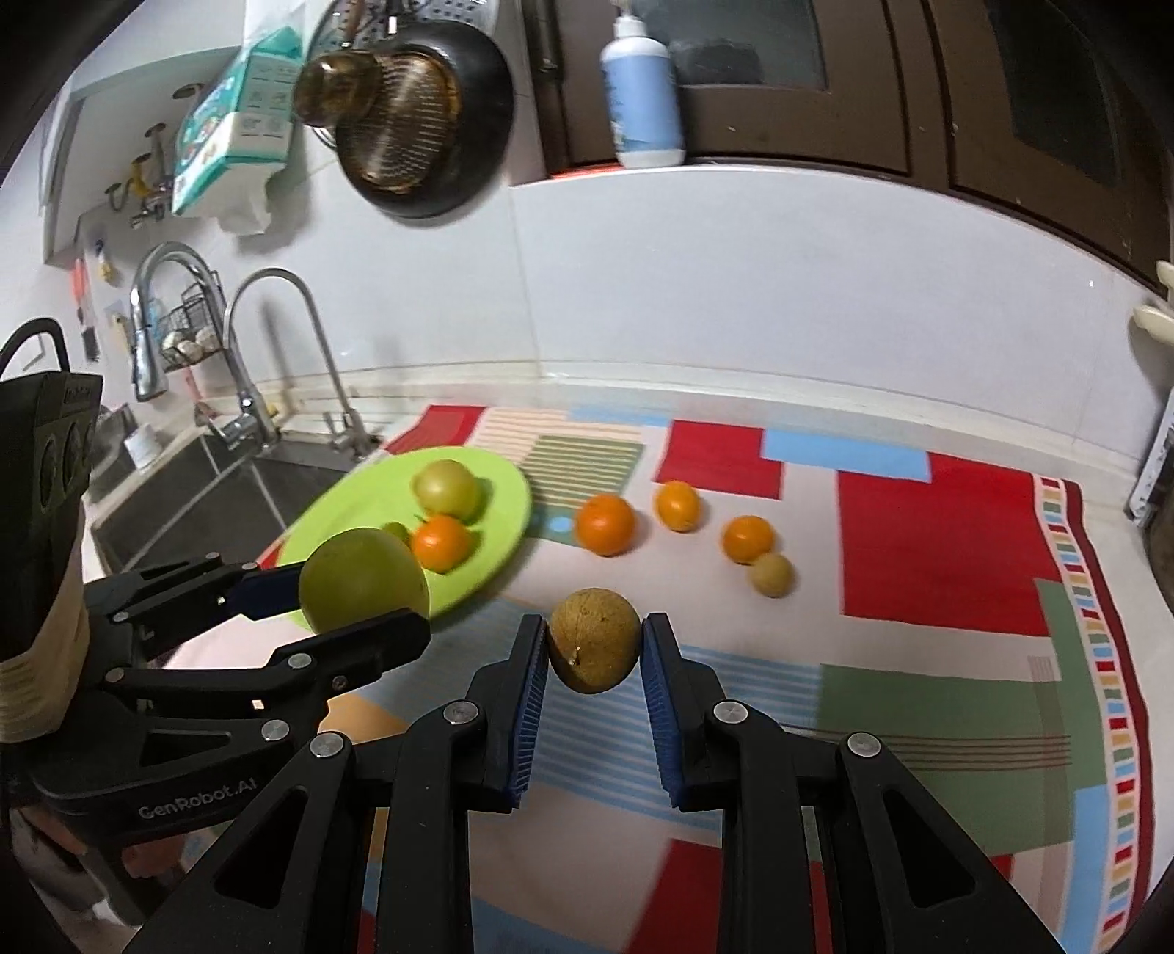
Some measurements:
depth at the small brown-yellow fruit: 11 centimeters
